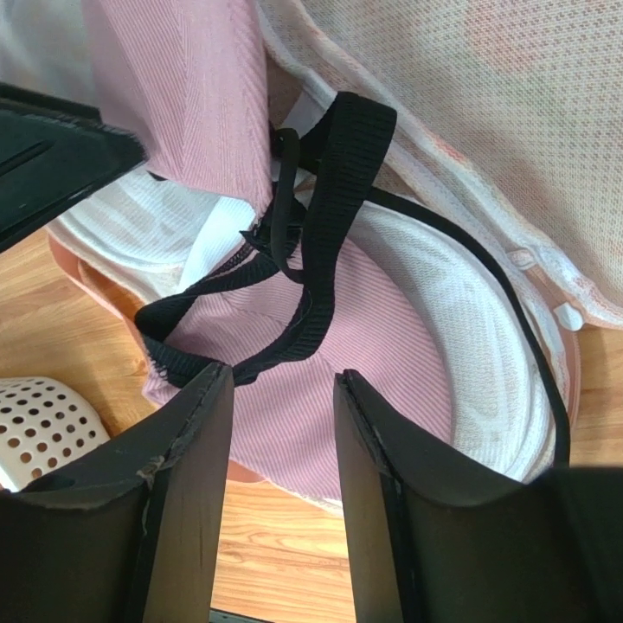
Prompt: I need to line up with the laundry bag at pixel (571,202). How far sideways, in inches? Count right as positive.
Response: 3.9

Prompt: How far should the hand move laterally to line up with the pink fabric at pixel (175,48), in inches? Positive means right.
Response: -1.5

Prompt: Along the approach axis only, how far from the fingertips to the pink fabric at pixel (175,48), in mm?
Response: 120

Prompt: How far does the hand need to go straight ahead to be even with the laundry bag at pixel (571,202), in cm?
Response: 6.6

